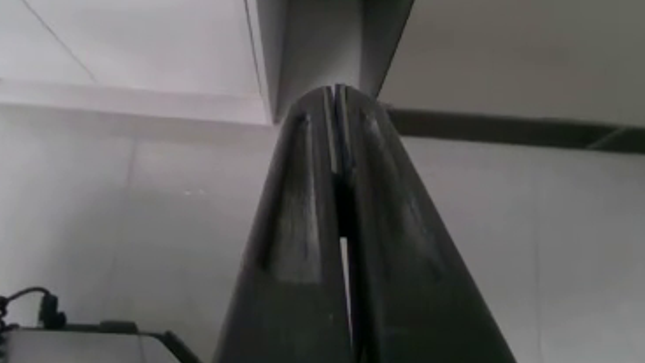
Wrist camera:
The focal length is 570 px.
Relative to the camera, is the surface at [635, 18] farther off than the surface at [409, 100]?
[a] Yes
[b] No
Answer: [b]
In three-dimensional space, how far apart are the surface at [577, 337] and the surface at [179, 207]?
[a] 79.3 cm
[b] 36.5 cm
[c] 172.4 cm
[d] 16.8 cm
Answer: [a]
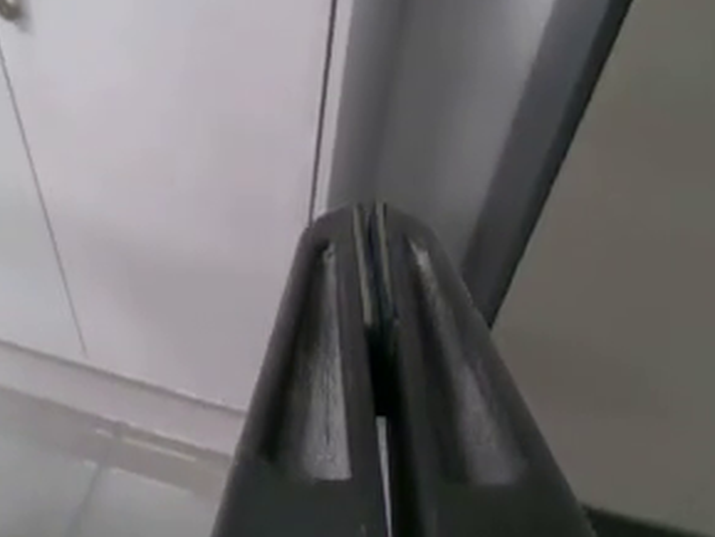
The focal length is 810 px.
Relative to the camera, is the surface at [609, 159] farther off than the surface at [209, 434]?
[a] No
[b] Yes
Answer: [a]
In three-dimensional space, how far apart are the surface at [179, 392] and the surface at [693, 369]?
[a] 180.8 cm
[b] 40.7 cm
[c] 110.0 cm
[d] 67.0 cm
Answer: [d]
